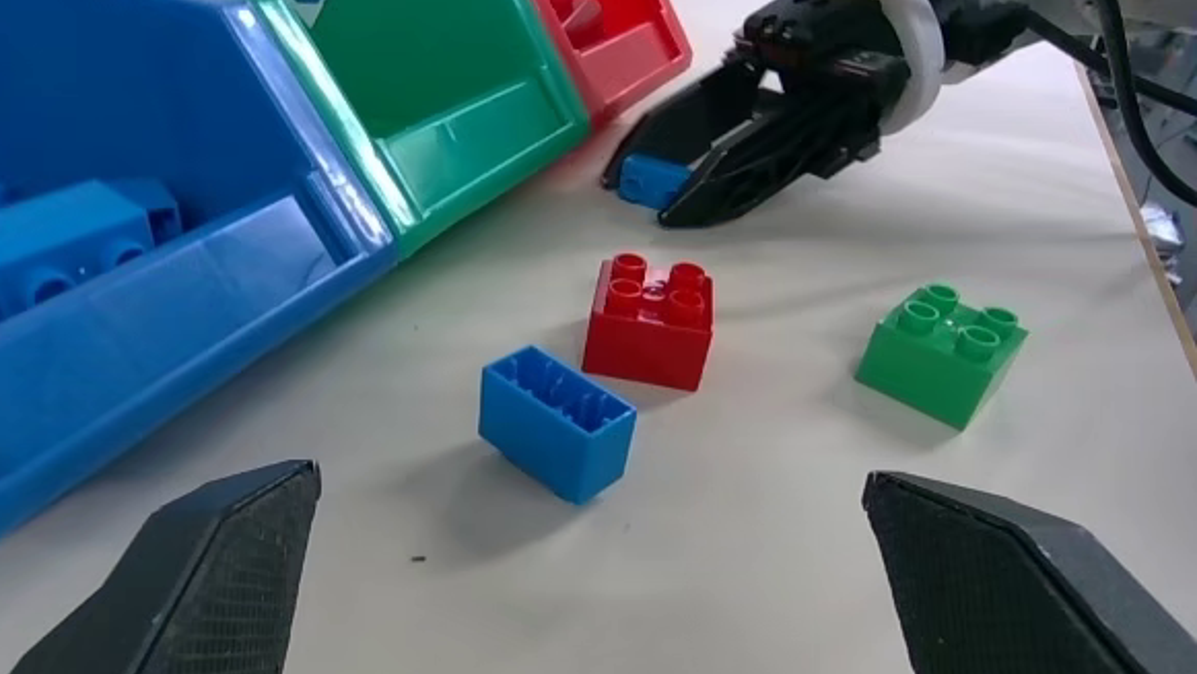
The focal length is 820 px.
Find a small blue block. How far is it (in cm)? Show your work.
Position in the image: (553, 423)
Edges: (482, 375), (622, 469)
Apparent size = sqrt((622 - 482)^2 + (469 - 375)^2) = 169 px
Physical size ≈ 3.6 cm
Distance = focal length * physical size / apparent size = 820 * 3.6 / 169 = 17.5 cm
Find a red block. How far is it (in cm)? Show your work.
Position in the image: (650, 324)
Edges: (593, 311), (711, 330)
Apparent size = sqrt((711 - 593)^2 + (330 - 311)^2) = 120 px
Physical size ≈ 2.9 cm
Distance = focal length * physical size / apparent size = 820 * 2.9 / 120 = 19.8 cm
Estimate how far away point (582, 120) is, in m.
0.274
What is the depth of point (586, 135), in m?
0.280
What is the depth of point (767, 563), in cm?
16.5
